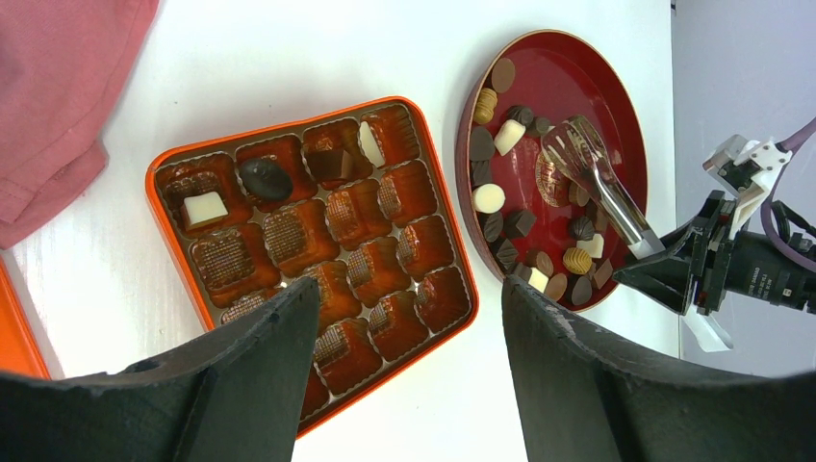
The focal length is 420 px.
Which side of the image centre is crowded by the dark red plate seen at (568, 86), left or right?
right
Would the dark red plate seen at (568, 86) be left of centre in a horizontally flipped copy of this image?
yes
